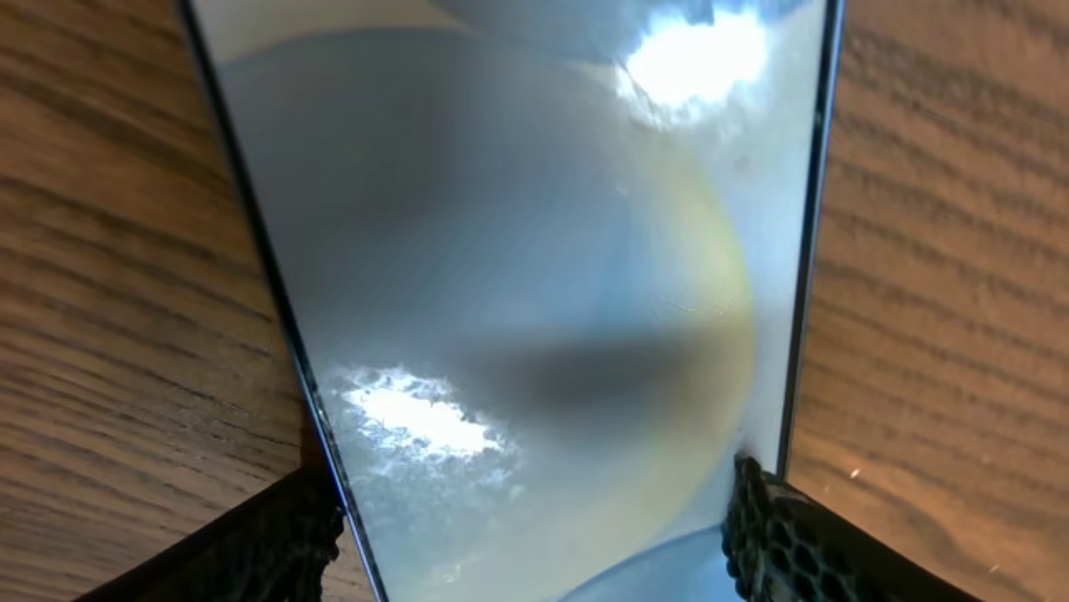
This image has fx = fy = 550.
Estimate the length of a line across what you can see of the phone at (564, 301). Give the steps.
Physical span ≈ 8.3 cm
Edge pixels: (276, 301), (805, 301)
Apparent span = 805 − 276 = 529 px
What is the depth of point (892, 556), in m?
0.062
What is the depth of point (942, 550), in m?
0.122
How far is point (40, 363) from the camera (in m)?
0.081
